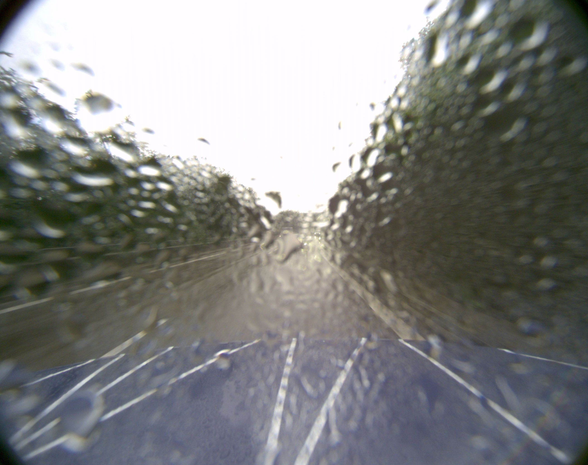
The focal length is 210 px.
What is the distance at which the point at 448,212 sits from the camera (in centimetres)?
471

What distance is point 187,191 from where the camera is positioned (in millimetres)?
38577

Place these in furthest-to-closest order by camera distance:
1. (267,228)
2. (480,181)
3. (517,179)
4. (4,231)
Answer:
(267,228), (4,231), (480,181), (517,179)

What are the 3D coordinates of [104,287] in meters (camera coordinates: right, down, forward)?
(-6.41, 1.77, 6.93)

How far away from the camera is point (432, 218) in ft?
17.4

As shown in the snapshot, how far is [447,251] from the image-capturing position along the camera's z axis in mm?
4454

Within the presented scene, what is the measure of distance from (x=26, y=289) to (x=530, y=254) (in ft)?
38.4

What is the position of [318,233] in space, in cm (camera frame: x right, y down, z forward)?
(843, -51, 7423)

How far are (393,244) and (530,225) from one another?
404 centimetres

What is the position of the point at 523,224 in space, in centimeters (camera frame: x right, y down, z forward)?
(335, -15, 302)

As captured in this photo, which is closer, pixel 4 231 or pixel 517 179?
pixel 517 179

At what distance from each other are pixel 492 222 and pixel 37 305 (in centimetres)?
1043

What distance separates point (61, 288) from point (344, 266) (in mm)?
10469

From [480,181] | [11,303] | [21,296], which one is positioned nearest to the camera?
[480,181]

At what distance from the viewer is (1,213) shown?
1055cm

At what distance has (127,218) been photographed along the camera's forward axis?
2006cm

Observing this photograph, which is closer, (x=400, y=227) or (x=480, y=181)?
(x=480, y=181)

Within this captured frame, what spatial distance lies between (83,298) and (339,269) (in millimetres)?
8597

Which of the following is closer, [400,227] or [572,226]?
[572,226]

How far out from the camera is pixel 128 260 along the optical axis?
964 centimetres

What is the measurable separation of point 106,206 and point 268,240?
2365cm

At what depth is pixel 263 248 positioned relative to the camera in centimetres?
2295

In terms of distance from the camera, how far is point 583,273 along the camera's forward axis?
2305 mm
